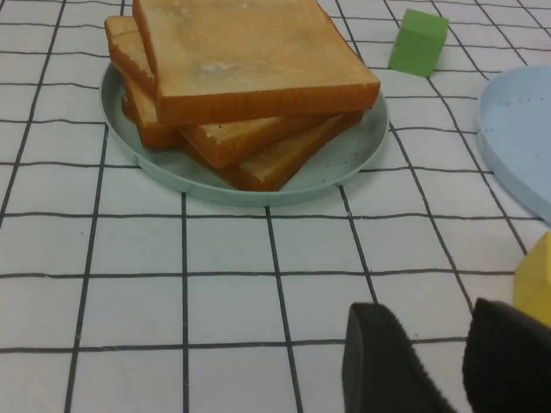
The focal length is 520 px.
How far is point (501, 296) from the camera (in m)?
0.275
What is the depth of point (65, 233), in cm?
27.6
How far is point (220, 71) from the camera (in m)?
0.271
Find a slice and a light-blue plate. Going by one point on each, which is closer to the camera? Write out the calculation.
Slice: at (251, 56), depth: about 28.5 cm
Light-blue plate: at (538, 100), depth: about 40.2 cm
Compare the depths: 28.5 < 40.2
Closer to the camera: slice
